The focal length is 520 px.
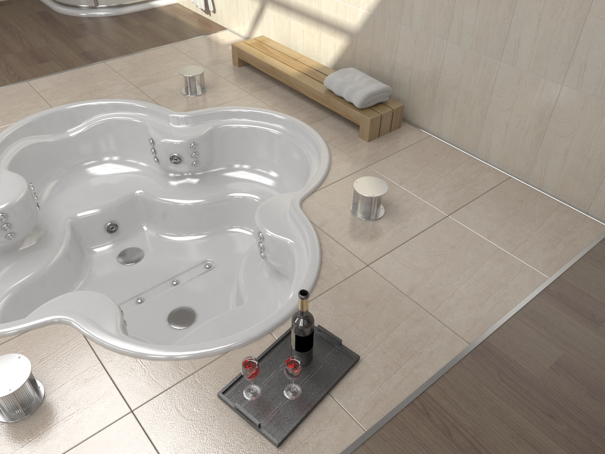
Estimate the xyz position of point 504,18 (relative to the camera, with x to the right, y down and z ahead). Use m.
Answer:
(0.88, -0.91, 2.28)

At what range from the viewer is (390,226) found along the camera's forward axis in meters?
2.26

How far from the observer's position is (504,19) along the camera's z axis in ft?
7.49

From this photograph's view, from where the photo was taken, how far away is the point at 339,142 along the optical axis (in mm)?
2776

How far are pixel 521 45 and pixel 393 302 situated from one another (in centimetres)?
128

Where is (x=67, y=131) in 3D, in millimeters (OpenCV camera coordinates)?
(-1367, -555, 3049)

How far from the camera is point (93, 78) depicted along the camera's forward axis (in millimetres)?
3314

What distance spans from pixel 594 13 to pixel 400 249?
1.16 m

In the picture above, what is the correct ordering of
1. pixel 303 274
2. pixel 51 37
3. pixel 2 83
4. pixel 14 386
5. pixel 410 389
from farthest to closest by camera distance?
pixel 51 37 > pixel 2 83 > pixel 303 274 > pixel 410 389 > pixel 14 386

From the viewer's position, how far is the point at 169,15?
4.24 m

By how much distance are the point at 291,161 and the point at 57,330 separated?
160cm

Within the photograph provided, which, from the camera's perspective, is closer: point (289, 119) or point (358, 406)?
point (358, 406)

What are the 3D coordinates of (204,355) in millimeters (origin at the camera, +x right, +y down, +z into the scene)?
(-322, 421, 1717)

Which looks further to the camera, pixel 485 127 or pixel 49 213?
pixel 49 213

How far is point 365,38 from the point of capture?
2962mm

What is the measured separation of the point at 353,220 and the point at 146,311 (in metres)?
1.20

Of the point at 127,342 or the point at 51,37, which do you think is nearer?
the point at 127,342

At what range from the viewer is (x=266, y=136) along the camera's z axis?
3.01m

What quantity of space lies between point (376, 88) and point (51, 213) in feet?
6.22

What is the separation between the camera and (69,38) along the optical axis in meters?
3.82

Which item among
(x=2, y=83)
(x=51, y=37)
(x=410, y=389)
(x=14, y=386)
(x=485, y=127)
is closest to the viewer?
(x=14, y=386)

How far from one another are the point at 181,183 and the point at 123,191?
337 mm

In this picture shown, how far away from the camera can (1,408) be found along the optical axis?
5.04 ft
